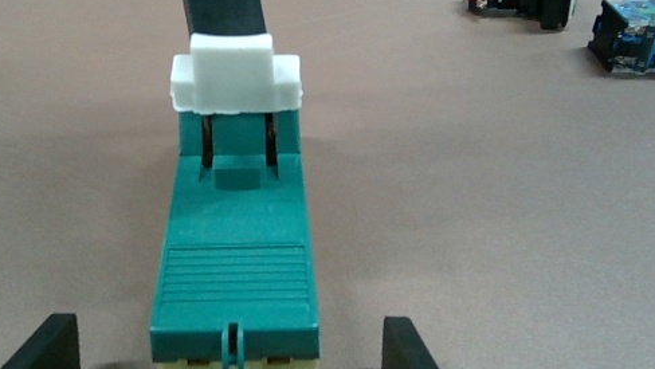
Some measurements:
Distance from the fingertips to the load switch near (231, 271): 3.6cm.
